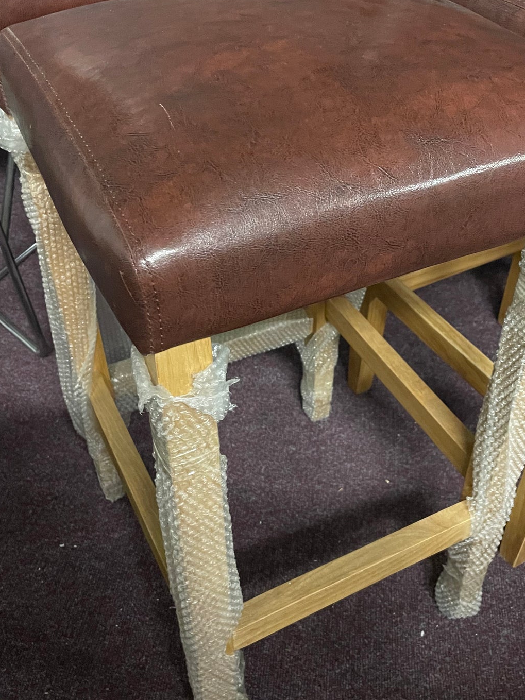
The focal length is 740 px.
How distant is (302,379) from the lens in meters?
1.12

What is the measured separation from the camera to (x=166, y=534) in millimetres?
608

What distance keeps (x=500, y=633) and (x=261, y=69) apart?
0.68 m

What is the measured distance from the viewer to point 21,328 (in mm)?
1271

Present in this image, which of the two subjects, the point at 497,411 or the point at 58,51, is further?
the point at 497,411

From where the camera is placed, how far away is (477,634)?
2.75 feet

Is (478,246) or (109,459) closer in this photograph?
(478,246)

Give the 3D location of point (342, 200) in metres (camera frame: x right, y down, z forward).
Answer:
(0.05, -0.09, 0.45)

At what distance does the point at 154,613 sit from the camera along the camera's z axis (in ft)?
2.87

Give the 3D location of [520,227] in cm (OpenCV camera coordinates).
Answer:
(19, -9, 52)

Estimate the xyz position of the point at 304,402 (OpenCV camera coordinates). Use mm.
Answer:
(63, 78, 1092)

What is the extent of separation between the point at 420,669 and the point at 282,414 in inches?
16.5

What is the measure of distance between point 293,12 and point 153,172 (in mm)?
245

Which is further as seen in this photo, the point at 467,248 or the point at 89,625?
the point at 89,625

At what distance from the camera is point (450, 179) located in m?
0.47

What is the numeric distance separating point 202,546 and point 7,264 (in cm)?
70

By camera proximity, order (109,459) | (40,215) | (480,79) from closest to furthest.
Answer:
1. (480,79)
2. (40,215)
3. (109,459)

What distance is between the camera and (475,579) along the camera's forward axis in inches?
31.9

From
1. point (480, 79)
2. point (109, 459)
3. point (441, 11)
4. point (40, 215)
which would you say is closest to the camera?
point (480, 79)

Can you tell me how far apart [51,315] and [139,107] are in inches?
17.0

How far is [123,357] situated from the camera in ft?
3.50

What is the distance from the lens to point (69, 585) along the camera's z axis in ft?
2.97

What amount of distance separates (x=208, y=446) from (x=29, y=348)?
78 cm
